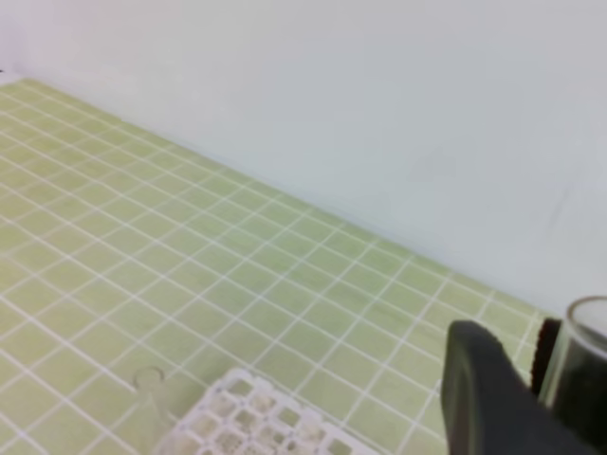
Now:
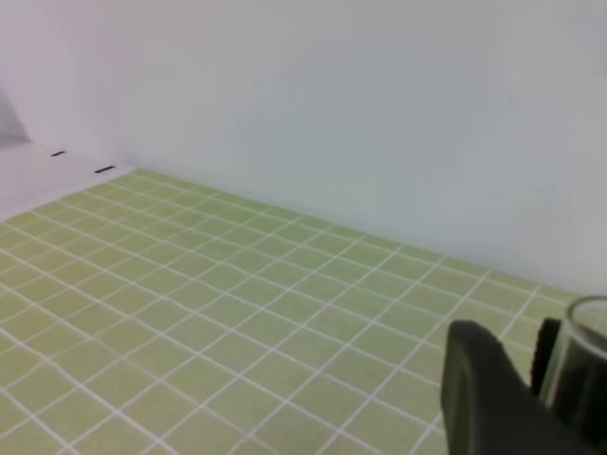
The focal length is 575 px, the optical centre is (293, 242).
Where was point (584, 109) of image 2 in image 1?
[380, 99]
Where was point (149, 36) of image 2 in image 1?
out of view
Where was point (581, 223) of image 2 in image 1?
[374, 182]
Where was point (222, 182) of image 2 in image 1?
[105, 104]
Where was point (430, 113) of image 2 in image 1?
[277, 79]
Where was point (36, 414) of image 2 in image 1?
out of view
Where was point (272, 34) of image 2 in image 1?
out of view
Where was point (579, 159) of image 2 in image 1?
[375, 136]
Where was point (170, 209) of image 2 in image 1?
[54, 125]
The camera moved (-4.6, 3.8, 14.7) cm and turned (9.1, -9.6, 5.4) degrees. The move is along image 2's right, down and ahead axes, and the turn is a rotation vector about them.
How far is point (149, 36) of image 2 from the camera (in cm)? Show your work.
Same point in image 1: out of view, so can't triangulate
Depth by eye ≈ 76.1 cm
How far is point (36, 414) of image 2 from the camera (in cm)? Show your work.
Same point in image 1: out of view, so can't triangulate
Depth by eye ≈ 42.2 cm
